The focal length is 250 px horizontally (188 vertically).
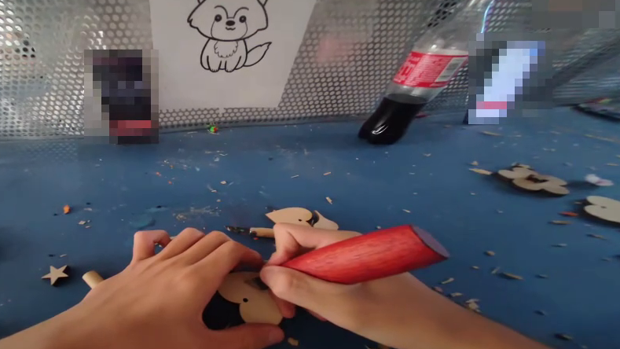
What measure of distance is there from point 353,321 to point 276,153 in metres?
0.32

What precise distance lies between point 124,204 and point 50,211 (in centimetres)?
8.5

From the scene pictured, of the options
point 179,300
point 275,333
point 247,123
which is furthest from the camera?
point 247,123

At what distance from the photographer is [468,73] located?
27.62 inches

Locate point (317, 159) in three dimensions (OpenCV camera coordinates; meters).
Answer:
(0.008, -0.029, 0.426)

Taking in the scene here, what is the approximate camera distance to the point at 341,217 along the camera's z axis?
31.7 centimetres

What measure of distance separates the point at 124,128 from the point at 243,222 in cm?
30.3

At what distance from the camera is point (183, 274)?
0.14 meters

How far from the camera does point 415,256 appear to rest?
14.1 cm

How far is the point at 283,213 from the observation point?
0.29m

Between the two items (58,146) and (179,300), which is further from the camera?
(58,146)

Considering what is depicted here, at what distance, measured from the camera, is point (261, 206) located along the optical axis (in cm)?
29.3

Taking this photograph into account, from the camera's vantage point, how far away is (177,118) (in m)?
0.40

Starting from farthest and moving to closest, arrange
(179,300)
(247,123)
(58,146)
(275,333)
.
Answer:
(247,123) → (58,146) → (275,333) → (179,300)

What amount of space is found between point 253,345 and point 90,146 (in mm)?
410

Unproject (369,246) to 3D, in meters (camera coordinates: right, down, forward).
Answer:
(0.028, 0.049, 0.147)

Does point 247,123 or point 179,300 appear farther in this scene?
point 247,123

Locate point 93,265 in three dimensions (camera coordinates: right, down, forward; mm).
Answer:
(-175, 104, 156)

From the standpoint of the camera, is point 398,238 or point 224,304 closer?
point 398,238

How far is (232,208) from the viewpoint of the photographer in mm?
276

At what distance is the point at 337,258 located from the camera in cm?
15.2

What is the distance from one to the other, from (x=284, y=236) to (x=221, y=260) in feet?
0.16

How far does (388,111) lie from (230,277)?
0.40 meters
